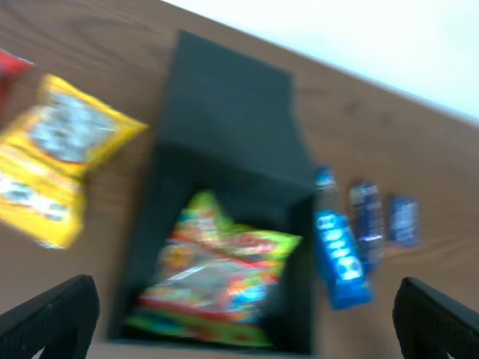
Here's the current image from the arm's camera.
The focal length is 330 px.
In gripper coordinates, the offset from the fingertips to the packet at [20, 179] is 21.1 cm to the left, 6.1 cm down and 20.2 cm forward.
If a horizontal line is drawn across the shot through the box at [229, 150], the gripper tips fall below it.
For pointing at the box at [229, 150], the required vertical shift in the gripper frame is down.
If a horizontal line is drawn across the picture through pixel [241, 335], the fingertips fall above it.
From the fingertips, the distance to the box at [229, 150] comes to 27.3 cm.
